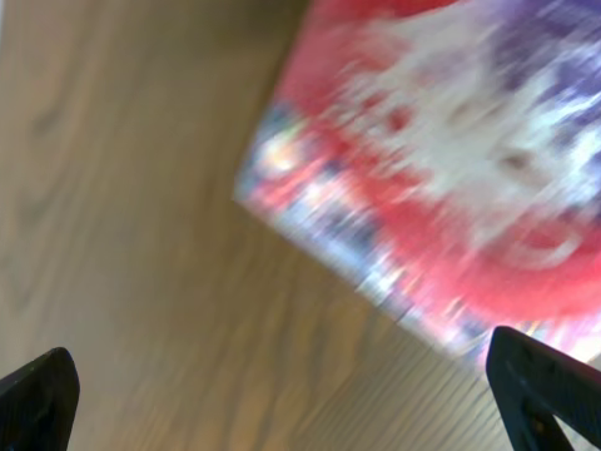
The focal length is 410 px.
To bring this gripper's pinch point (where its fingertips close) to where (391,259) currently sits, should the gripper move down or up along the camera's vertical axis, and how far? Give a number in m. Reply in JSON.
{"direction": "up", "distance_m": 0.023}

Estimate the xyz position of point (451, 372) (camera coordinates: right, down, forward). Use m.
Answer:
(0.070, 0.069, 0.194)

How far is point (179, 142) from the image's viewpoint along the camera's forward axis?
0.767 ft

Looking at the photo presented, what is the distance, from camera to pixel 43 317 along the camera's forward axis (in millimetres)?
339

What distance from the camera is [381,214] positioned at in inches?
5.35

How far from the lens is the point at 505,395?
0.087 meters

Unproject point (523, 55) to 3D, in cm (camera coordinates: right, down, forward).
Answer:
(5.6, -4.3, 10.6)

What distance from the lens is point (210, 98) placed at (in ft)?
0.715

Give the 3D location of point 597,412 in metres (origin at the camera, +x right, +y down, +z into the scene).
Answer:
(0.045, 0.029, 0.065)

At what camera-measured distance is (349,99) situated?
131 mm

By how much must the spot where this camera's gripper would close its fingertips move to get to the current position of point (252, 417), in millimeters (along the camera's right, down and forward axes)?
(-23, 87, 161)

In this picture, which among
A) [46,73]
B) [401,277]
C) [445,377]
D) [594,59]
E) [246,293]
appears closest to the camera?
[594,59]

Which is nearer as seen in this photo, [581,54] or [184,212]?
[581,54]

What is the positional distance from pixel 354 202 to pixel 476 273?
43 millimetres

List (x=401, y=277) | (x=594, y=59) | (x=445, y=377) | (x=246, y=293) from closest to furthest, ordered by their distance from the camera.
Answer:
(x=594, y=59)
(x=401, y=277)
(x=445, y=377)
(x=246, y=293)

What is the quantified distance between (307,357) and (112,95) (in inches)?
7.89

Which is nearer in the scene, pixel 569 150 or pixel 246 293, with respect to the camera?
pixel 569 150

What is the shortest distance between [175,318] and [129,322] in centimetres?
4.8

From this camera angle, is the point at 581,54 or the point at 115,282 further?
the point at 115,282

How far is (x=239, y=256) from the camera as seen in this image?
233 millimetres

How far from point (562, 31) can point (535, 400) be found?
0.281 feet

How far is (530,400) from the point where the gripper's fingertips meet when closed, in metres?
0.053

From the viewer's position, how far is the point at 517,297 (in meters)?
0.125

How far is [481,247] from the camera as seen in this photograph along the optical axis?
0.125m

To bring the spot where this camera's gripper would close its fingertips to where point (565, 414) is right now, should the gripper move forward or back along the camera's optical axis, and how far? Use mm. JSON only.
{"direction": "back", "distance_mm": 24}

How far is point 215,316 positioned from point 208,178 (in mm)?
86

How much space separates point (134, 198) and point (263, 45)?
13.0cm
